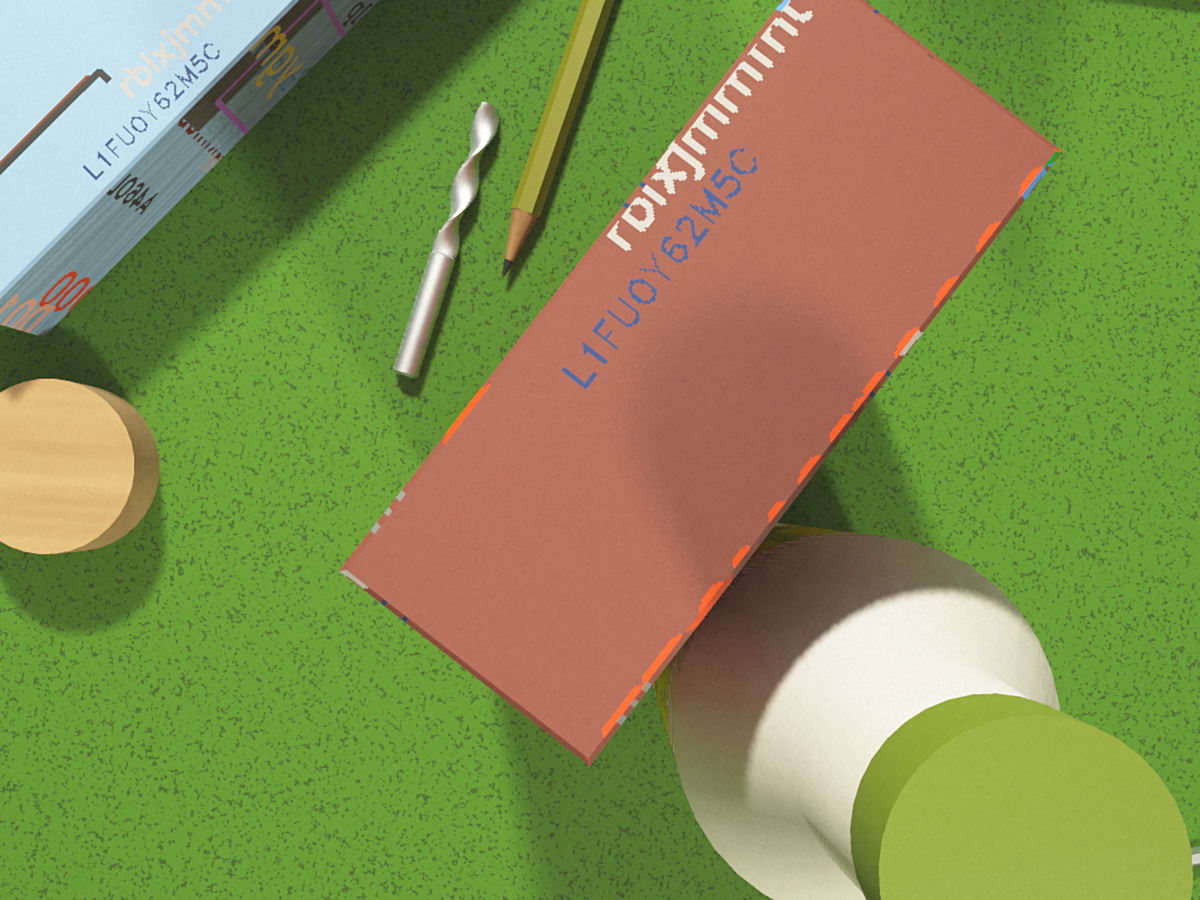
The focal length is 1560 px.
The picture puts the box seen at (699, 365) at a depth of 0.199 meters.
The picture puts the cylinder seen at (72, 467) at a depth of 0.360 meters.
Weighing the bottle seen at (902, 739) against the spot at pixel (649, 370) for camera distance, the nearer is the bottle seen at (902, 739).
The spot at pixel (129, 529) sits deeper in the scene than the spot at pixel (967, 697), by 0.214 meters.
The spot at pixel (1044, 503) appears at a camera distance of 0.381 meters.
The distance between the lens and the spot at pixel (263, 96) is 0.373 meters.
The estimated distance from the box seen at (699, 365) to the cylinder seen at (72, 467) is 0.210 meters.
